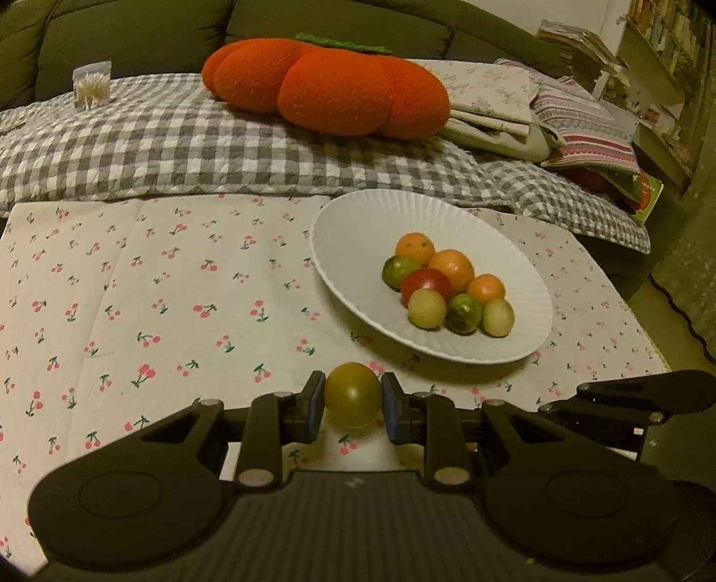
The round olive-yellow fruit at (353, 394) and point (499, 352) sit about 11.7cm from each other.
Checking the round olive-yellow fruit at (353, 394) against the cherry-print tablecloth at (134, 286), the farther from the camera turns out to be the cherry-print tablecloth.
The checked blanket at (134, 147) has a depth from the camera of 27.7cm.
The estimated depth of point (312, 464) from the camera is 16.3cm.
The z-distance from the camera to point (234, 274) is 24.7cm.
Between point (590, 264) and point (499, 352), the greater distance from the camera belongs to point (590, 264).
